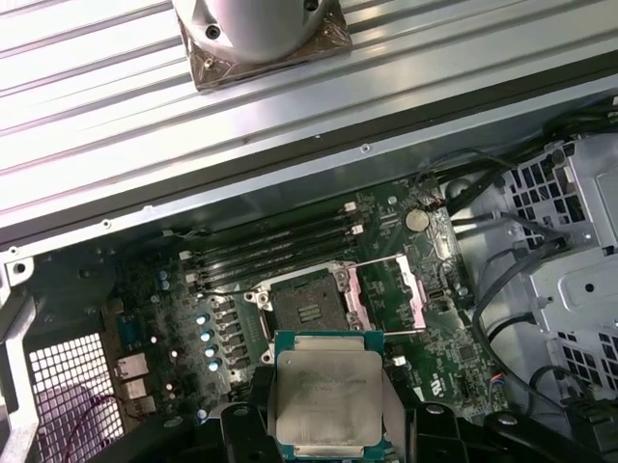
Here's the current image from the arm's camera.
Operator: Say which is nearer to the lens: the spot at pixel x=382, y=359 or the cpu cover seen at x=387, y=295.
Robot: the spot at pixel x=382, y=359
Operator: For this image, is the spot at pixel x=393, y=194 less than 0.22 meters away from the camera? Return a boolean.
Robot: false
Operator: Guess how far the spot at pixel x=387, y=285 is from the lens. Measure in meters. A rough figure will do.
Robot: 0.34 meters
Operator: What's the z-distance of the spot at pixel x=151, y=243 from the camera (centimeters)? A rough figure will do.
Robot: 31 centimeters
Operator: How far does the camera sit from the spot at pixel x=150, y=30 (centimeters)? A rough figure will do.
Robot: 38 centimeters
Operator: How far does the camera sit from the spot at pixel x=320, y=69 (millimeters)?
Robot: 375 millimeters
